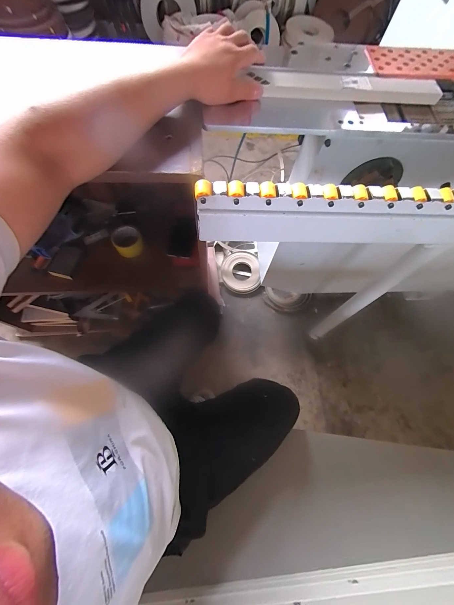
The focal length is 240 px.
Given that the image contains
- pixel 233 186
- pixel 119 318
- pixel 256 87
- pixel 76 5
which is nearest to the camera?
pixel 233 186

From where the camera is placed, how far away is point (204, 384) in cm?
115.8

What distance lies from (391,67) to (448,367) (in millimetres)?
1407

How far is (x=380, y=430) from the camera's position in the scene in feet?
3.40

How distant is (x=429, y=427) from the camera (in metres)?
1.15

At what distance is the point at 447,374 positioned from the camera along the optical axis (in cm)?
121.9

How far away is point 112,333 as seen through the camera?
1154 millimetres

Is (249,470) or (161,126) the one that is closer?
(161,126)

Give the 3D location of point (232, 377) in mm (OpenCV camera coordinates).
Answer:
(28, 365, 1174)

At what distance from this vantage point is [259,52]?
43.8 centimetres

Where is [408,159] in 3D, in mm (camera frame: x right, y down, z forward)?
(382, -300, 505)

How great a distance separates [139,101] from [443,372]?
165.7 centimetres

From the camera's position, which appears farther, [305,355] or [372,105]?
[305,355]

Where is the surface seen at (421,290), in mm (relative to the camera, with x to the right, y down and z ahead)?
(1036, -59, 1274)

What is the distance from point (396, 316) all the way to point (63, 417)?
5.289ft

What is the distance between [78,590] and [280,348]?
1104 millimetres

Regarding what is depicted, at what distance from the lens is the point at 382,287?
675 mm

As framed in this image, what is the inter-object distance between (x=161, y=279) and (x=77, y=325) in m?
0.58

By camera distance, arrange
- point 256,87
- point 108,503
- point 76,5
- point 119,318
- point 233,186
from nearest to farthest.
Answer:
point 108,503 < point 233,186 < point 256,87 < point 119,318 < point 76,5

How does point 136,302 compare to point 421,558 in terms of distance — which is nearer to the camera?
point 421,558

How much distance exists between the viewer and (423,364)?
1.28 meters

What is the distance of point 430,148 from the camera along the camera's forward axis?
47.9 centimetres

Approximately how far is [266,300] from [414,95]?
0.94m
